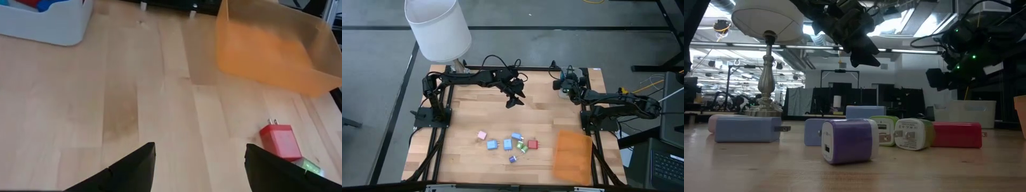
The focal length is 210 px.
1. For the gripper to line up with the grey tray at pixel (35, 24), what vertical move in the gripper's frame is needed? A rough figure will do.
Go 8 cm up.
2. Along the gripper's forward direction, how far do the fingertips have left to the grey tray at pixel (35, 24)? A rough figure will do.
21 cm along the approach axis.
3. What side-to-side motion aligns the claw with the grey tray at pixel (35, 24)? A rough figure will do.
21 cm to the left, approximately.
